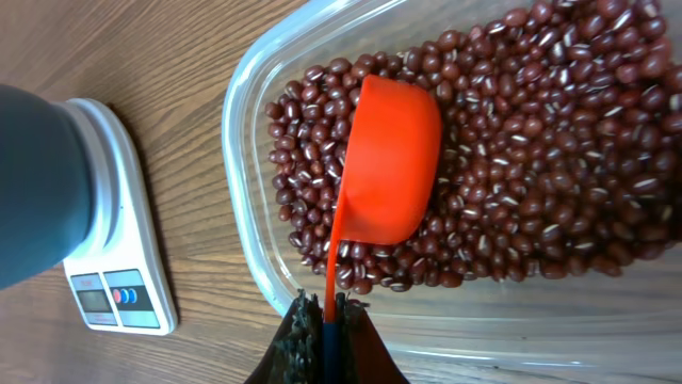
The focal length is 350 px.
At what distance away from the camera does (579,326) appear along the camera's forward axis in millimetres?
147

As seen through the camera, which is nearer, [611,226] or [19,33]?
[611,226]

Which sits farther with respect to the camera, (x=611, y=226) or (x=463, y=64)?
(x=463, y=64)

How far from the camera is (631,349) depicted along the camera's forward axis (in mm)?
138

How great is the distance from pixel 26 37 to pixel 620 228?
0.571 m

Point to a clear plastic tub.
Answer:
(247, 245)

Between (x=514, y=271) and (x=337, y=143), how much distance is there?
0.078m

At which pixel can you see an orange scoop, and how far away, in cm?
(389, 160), 11.0 cm

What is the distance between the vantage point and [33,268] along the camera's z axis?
0.813ft

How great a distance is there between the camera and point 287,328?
0.235ft

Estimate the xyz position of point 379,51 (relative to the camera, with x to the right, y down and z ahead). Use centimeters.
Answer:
(1.6, -5.3, 13.2)

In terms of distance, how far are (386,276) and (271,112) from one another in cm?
7.9

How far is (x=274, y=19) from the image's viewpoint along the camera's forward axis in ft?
0.692

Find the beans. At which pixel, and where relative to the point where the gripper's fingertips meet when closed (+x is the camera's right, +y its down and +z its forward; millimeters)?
(533, 160), offset (70, -46, 28)

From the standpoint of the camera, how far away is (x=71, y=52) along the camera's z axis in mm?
347

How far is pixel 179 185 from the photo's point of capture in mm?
277

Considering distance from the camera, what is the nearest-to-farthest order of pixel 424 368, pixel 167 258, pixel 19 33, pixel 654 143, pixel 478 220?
pixel 654 143 → pixel 478 220 → pixel 424 368 → pixel 167 258 → pixel 19 33

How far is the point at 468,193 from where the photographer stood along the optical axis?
0.427 ft

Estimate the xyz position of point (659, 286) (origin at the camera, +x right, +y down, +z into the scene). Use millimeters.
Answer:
(123, 37, 132)

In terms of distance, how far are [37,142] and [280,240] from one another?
0.208 m
